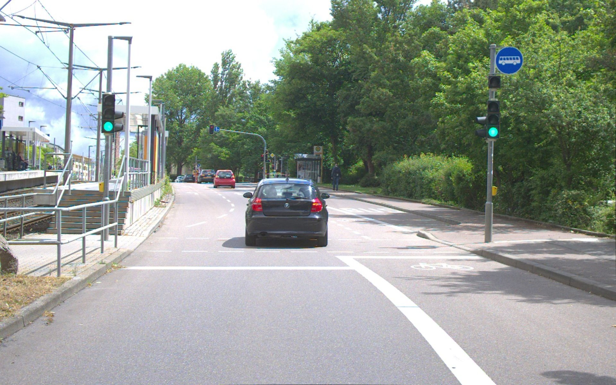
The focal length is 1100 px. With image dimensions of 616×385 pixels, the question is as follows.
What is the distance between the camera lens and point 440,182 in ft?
170

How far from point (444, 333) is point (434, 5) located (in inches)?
2698

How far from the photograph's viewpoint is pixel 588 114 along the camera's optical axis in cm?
2951

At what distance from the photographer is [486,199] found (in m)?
43.9

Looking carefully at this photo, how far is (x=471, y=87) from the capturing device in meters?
33.7

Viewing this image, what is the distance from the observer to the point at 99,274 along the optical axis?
49.7ft

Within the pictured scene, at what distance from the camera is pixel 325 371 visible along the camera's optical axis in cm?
850

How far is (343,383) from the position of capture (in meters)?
8.07

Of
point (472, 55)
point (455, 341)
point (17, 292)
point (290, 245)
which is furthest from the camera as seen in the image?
point (472, 55)

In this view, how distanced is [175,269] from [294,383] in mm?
9467

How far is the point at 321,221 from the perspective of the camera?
21.5m

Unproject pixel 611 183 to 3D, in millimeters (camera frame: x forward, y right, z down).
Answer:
(29046, 8059, -117)

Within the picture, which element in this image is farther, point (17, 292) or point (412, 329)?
point (17, 292)

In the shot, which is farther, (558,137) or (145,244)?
(558,137)

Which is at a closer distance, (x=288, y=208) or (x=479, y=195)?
(x=288, y=208)

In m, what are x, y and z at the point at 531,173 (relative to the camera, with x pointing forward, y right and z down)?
(35.03, 7.17, -0.47)

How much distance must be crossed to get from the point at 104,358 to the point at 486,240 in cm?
1657

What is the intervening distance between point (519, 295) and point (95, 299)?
5.32 metres

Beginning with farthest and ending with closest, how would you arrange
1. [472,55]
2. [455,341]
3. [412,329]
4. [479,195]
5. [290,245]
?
[479,195] → [472,55] → [290,245] → [412,329] → [455,341]

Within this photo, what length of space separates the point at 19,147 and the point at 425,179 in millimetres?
34884

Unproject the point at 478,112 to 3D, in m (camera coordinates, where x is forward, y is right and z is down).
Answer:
(34.22, 5.37, -2.36)

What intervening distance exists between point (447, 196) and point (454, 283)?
3670 cm

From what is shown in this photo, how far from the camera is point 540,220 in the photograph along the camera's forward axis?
106ft
